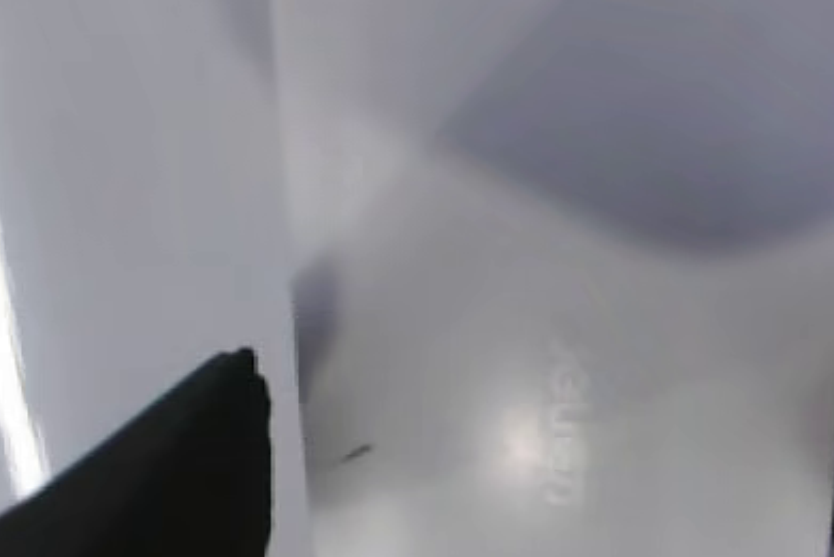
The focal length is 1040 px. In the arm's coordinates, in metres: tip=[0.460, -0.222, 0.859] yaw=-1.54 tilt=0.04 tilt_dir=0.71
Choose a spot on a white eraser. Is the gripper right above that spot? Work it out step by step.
White eraser: at (574, 214)
Spot straight below the gripper: (566, 413)
Offset right in the image: about 0.001 m
Offset up in the image: about 0.025 m
Image right, in the arm's axes = (cos(yaw), sin(yaw)) = (cos(-1.54), sin(-1.54)) = (0.031, -1.000)
Image up, in the arm's axes = (-sin(yaw), cos(yaw)) = (1.000, 0.031)
Move = offset right * image right + offset up * image up = 0.001 * (0.031, -1.000) + 0.025 * (1.000, 0.031) = (0.025, 0.000) m
Target = tip + move = (0.460, -0.222) + (0.025, 0.000) = (0.485, -0.222) m
Distance to move = sqrt(0.025^2 + 0.000^2) = 0.025 m
Lined up (within 0.02 m)? 0.025 >= 0.02, so no
